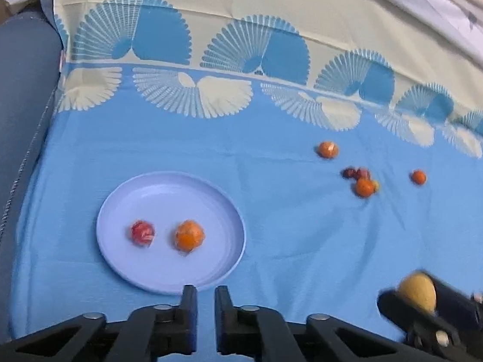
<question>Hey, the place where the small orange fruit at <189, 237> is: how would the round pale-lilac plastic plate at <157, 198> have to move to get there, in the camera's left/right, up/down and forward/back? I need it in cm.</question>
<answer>5 right / 5 down / 6 back</answer>
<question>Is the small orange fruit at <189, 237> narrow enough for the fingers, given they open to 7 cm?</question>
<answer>Yes.</answer>
